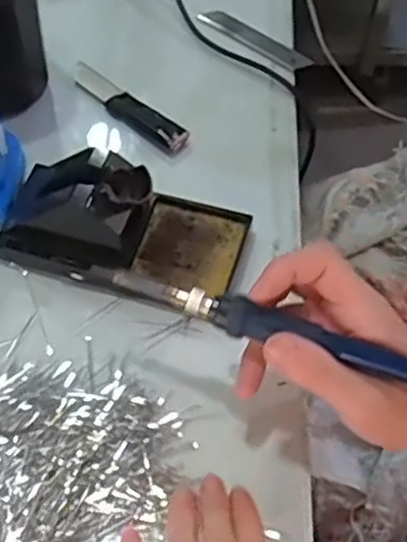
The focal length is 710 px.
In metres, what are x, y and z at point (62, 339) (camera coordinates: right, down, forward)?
(-0.090, 0.044, 0.448)

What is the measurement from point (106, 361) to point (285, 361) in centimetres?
13.7

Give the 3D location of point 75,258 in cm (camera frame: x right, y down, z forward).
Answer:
(-8.5, -0.8, 47.1)

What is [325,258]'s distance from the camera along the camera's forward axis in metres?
0.35

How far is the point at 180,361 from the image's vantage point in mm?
448

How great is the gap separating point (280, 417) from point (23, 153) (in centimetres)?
26.2

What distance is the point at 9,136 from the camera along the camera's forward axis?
1.644 feet

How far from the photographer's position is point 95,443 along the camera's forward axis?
1.348ft

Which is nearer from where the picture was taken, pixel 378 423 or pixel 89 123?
pixel 378 423

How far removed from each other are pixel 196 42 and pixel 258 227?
0.605 ft

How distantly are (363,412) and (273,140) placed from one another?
0.25m

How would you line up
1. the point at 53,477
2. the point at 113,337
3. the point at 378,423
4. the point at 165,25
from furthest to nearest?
the point at 165,25, the point at 113,337, the point at 53,477, the point at 378,423

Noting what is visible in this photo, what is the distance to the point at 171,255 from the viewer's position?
1.545ft

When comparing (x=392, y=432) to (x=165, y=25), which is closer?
(x=392, y=432)

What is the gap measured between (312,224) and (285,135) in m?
0.39

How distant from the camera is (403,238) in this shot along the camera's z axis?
92.8 cm

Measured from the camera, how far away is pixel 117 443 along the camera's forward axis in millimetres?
411

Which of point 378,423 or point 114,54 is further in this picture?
point 114,54

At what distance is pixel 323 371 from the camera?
0.35 meters

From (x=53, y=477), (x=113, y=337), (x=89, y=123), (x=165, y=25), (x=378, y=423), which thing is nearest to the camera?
(x=378, y=423)

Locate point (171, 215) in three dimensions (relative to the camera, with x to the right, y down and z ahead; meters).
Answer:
(-0.022, -0.038, 0.487)

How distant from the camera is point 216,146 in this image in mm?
542

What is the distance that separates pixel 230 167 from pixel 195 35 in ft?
0.44
